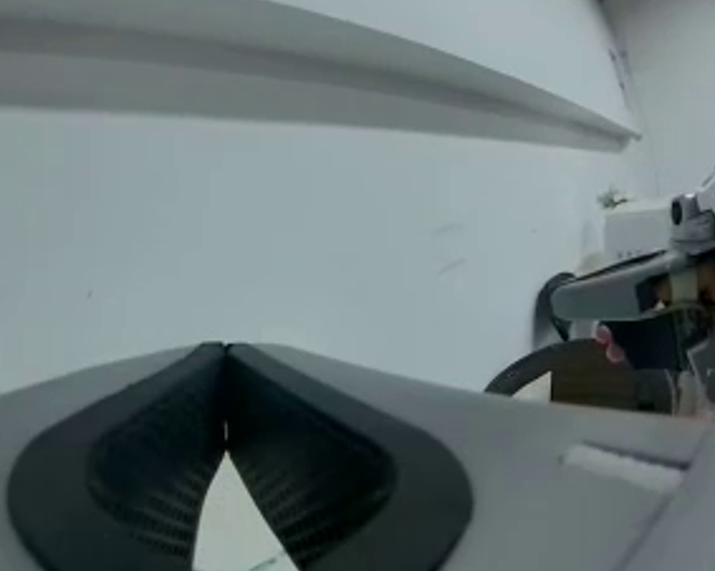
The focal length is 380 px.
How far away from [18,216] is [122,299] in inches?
7.99

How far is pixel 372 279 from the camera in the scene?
0.90 m

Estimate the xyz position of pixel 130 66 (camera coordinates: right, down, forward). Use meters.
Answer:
(-0.365, -0.353, 0.477)

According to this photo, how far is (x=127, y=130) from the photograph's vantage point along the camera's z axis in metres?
0.49

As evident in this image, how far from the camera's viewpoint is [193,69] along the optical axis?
56.2cm

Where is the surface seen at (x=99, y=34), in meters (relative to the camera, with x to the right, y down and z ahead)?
(-0.408, -0.403, 0.430)

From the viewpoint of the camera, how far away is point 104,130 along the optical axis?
465mm

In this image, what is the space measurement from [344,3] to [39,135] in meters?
0.61

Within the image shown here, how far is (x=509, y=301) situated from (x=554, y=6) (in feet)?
5.82

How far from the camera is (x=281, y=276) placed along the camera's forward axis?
0.72 m

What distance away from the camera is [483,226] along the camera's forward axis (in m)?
1.27

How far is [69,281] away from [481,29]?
1.27 m

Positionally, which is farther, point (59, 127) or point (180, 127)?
point (180, 127)

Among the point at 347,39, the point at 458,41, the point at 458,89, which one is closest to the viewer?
the point at 347,39

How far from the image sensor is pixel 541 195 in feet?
5.48

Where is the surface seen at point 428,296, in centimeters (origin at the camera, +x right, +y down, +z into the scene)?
(18.2, 3.1, 105.5)

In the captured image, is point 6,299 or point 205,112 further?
point 205,112

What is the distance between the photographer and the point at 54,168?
41.8 cm

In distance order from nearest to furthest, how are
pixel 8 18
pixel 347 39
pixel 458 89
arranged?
pixel 8 18
pixel 347 39
pixel 458 89

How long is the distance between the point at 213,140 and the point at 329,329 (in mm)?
447

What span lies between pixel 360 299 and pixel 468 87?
83.1cm

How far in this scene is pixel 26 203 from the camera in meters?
0.40
